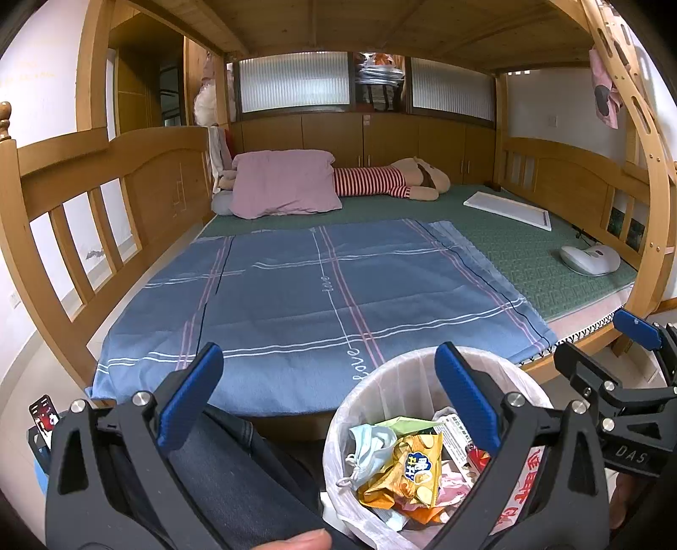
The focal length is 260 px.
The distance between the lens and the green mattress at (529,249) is 74.3 cm.
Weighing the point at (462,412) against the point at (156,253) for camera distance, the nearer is the point at (462,412).
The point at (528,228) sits 91.4 cm from the camera.
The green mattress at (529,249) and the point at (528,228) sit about 26.6 cm from each other.
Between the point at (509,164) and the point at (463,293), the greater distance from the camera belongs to the point at (509,164).
